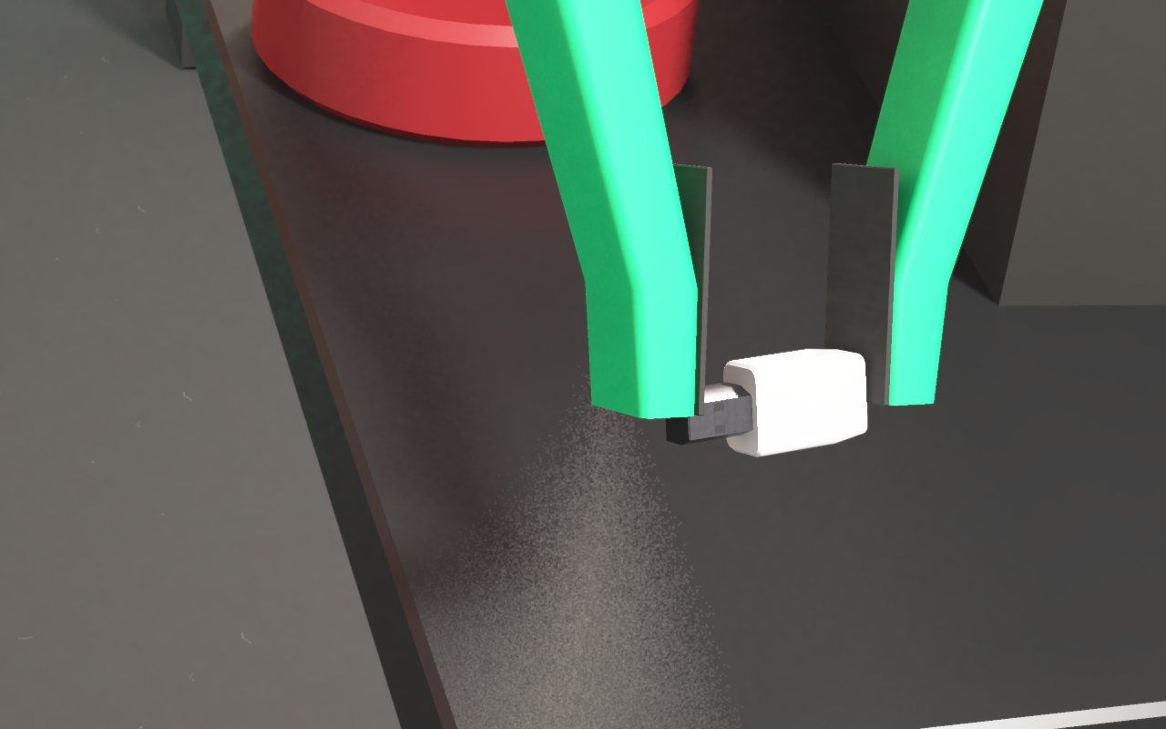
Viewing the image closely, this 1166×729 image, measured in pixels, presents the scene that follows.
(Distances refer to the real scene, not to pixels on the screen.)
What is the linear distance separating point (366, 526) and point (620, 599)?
0.196ft

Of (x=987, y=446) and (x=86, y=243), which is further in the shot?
(x=86, y=243)

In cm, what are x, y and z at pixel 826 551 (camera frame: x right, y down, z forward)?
(5.0, 3.9, 49.5)

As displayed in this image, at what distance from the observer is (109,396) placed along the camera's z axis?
1.734 m

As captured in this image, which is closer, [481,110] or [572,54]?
[572,54]

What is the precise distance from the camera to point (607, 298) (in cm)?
37.0

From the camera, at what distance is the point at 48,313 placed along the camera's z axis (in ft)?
5.969

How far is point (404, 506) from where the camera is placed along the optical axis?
0.494 metres

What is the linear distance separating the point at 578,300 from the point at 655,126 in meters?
0.213

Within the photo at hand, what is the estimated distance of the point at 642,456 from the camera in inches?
20.37

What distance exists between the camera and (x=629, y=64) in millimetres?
355

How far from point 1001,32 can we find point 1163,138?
195 mm

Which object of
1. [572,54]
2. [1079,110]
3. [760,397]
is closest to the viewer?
[572,54]

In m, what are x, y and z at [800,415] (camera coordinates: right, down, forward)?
(0.035, 0.008, 0.383)

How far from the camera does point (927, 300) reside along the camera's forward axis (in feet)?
1.274

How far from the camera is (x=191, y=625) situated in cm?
152.6

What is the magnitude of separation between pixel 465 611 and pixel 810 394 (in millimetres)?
111
